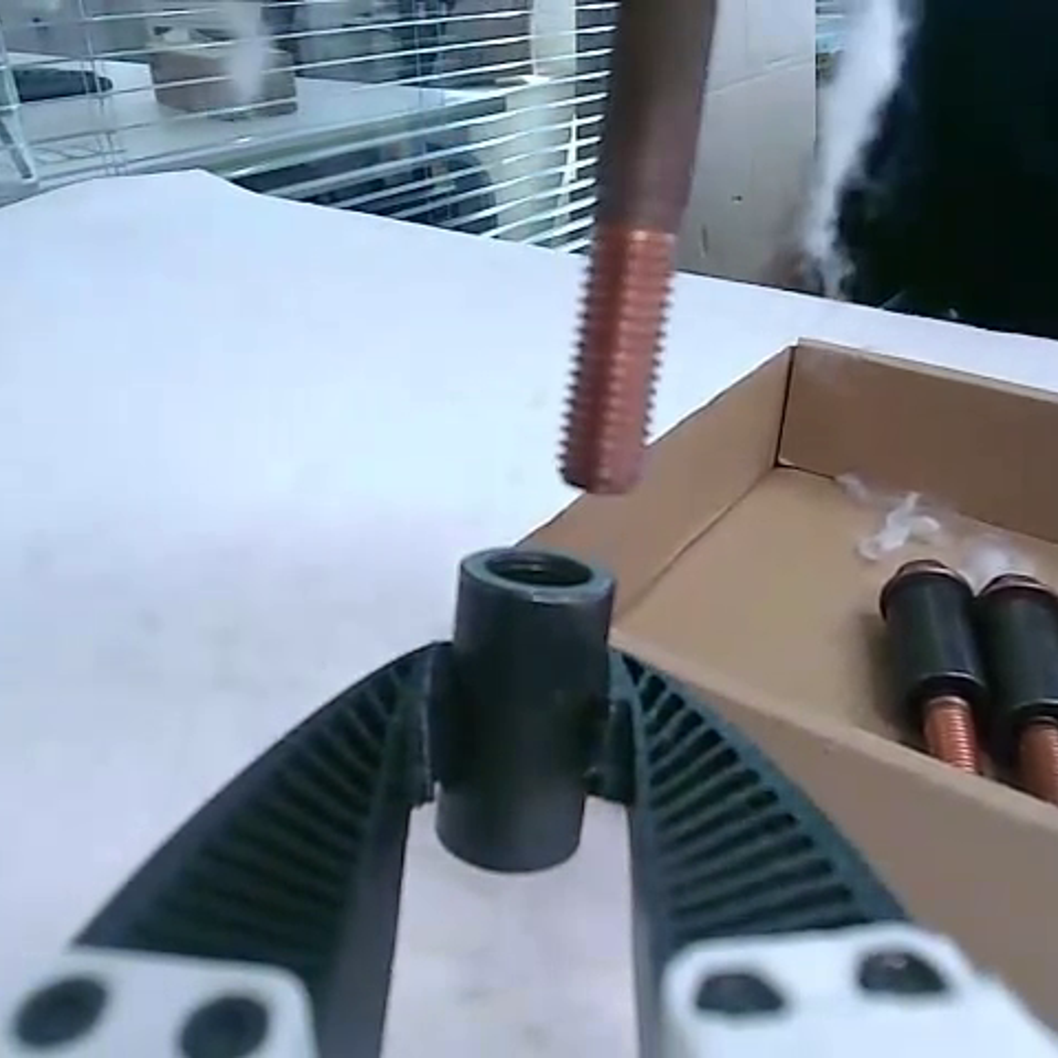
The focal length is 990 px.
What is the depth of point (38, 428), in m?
0.349
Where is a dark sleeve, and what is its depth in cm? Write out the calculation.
Pixel: (519, 706)
Edge pixels: (497, 869), (542, 550)
Size in the image = √((542 - 497)² + (869 - 550)²) = 322 px
Actual size ≈ 4.1 cm
Distance from the camera = focal length · actual size / size in the image = 990 · 4.1 / 322 = 12.6 cm
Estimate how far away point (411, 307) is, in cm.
47.1
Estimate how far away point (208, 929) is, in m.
0.080
